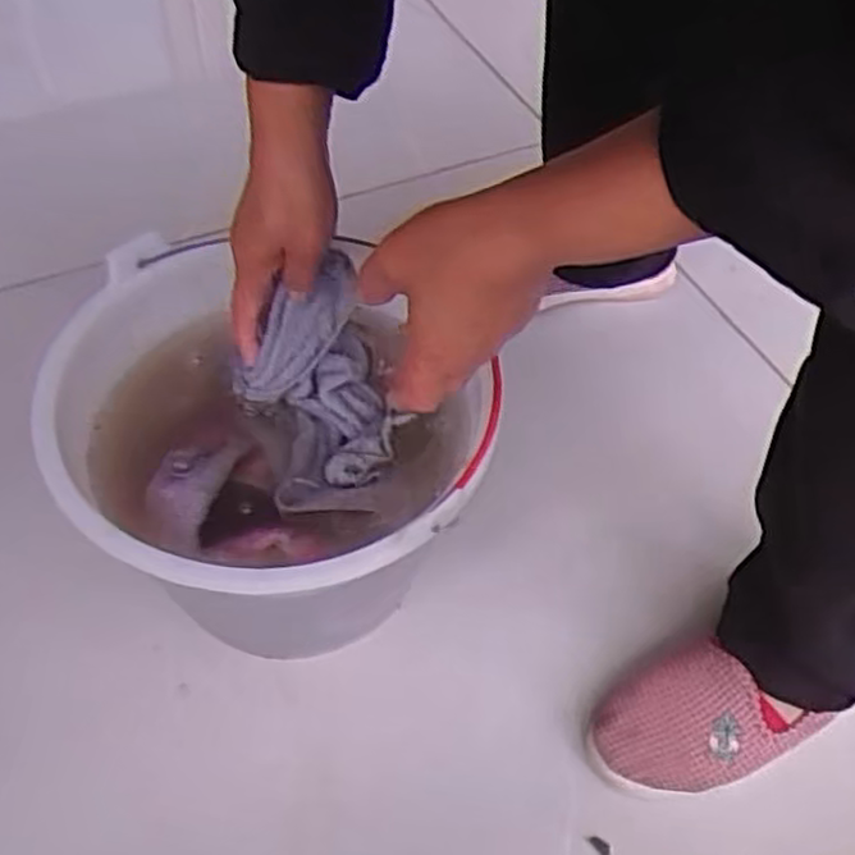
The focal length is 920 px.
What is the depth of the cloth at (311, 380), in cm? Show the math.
Opposite edges: (281, 285), (369, 511)
True size ≈ 16.1 cm
Size in pixels = √((369 - 281)² + (511 - 285)²) = 243 px
Depth = focal length × true size / size in pixels = 920 × 16.1 / 243 = 61.0 cm
